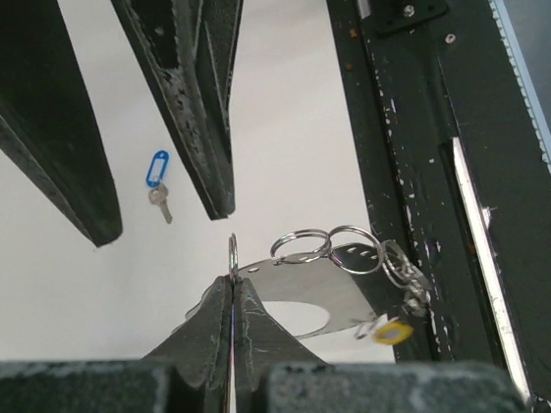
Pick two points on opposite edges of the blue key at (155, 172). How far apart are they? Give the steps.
Real span ≈ 5.0 cm
Endpoints: (152, 187), (162, 150)
Span in the image = √((162 − 152)² + (187 − 150)²) = 38 px
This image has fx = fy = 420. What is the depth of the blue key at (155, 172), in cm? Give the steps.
Depth = focal length × real span / span in the image = 420 × 5.0 / 38 = 55.3 cm
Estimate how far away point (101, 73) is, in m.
0.608
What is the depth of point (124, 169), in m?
0.545
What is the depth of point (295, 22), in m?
0.502
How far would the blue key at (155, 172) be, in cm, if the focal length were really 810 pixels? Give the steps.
Depth = focal length × real span / span in the image = 810 × 5.0 / 38 = 106.6 cm
